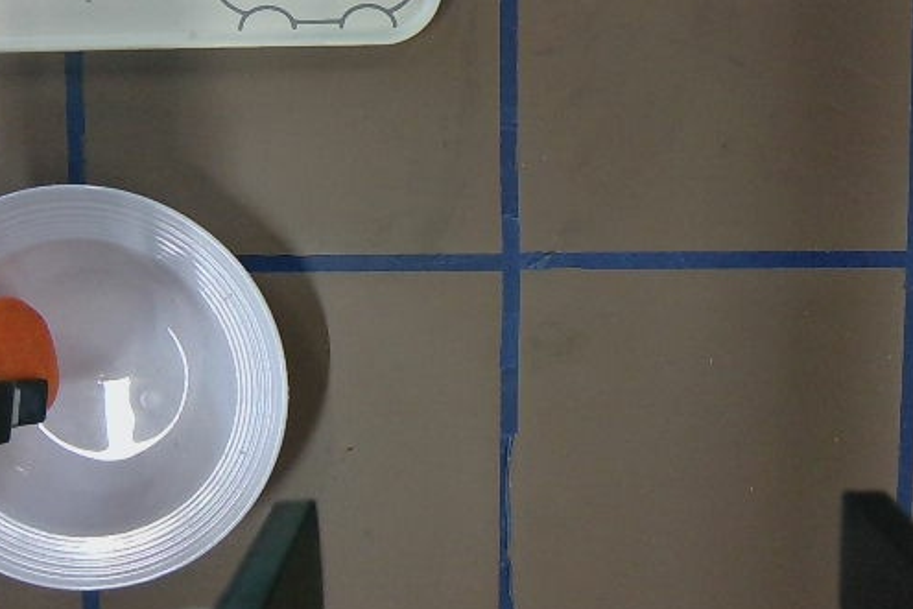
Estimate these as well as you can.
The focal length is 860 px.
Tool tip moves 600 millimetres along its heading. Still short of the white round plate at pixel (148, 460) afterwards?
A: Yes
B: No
B: No

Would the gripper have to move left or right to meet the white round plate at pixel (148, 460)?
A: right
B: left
B: left

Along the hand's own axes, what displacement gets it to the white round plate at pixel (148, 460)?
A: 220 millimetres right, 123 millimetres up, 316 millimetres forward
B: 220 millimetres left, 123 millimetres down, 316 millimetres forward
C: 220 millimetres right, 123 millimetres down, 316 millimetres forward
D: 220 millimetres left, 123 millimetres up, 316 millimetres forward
B: 220 millimetres left, 123 millimetres down, 316 millimetres forward

